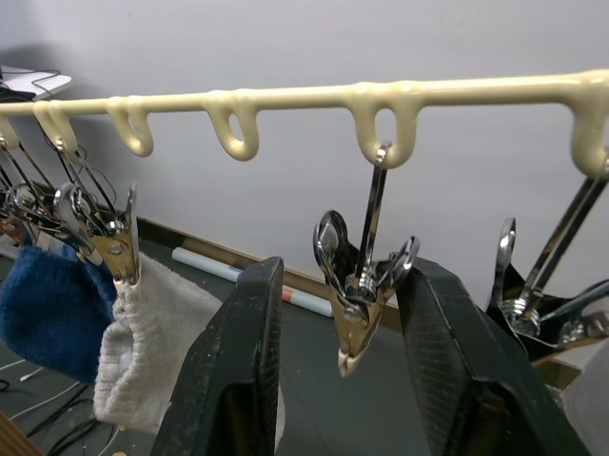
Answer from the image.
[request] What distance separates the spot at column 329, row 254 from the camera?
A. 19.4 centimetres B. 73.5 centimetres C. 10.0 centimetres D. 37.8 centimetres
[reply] C
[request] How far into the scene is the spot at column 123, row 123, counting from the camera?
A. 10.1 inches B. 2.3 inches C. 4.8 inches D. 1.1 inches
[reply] C
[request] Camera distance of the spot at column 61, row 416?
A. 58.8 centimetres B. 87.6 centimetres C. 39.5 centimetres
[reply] B
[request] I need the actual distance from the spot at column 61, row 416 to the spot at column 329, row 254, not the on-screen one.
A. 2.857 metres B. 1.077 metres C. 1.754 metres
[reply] B
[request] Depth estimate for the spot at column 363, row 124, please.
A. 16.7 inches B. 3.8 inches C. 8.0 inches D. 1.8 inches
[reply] B
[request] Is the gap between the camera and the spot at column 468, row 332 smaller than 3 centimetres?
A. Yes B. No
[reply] B
